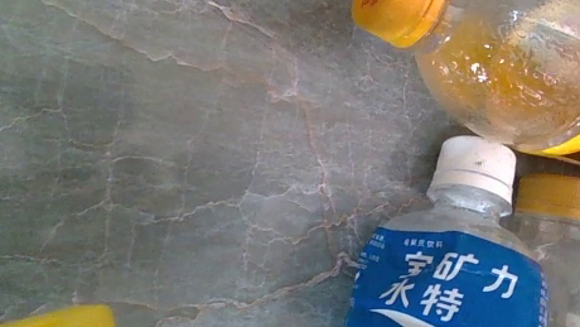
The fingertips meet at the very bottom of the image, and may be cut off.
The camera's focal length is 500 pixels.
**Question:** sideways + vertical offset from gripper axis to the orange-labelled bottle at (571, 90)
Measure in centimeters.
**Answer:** right: 6.9, up: 1.4

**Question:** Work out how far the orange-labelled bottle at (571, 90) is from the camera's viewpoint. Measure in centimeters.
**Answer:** 16.2

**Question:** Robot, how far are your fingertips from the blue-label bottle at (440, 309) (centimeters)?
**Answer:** 6.2

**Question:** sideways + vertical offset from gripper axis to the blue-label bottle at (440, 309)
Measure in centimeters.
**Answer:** right: 2.5, down: 4.0

